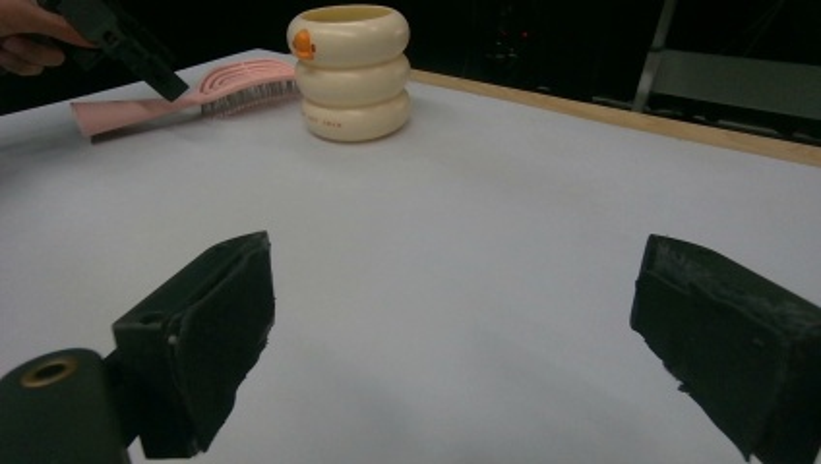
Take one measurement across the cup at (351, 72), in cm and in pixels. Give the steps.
Real size ≈ 9.4 cm
Edge pixels: (297, 72), (409, 72)
Size in pixels = 409 - 297 = 112 px
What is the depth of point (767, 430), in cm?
6.0
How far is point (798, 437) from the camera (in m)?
0.059
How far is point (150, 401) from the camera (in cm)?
6.1
